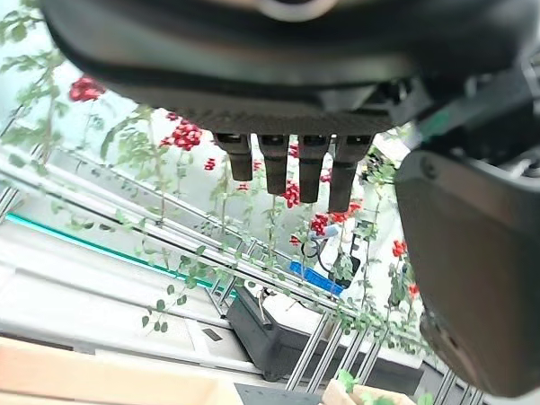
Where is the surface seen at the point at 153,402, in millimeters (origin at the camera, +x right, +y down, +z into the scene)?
(-182, 314, 427)

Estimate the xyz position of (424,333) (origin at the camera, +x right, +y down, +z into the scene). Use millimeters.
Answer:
(73, 62, 122)

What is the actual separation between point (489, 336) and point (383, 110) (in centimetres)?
9.0

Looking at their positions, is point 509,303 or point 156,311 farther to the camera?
point 156,311

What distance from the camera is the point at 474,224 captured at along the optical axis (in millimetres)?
77

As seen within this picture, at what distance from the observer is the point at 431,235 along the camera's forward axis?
9.3 cm

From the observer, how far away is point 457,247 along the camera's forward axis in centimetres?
8.5

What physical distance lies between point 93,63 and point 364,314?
1.28 meters

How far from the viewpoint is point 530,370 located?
0.279 feet

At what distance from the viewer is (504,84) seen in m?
0.05

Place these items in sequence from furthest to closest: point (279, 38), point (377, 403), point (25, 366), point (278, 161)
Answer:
point (377, 403)
point (25, 366)
point (278, 161)
point (279, 38)

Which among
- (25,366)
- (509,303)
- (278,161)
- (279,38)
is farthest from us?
(25,366)

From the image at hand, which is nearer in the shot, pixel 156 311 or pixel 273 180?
pixel 273 180

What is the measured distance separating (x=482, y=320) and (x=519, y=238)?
38mm

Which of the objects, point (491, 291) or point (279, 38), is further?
point (491, 291)

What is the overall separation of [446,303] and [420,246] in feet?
0.08

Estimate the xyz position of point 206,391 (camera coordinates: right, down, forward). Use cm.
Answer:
(-10.8, 32.3, 46.0)

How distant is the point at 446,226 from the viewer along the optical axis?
0.09 m

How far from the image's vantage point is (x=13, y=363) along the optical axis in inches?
13.69

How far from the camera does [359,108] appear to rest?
0.06 meters

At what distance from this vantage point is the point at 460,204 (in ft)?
0.26

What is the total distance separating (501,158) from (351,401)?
0.70 m
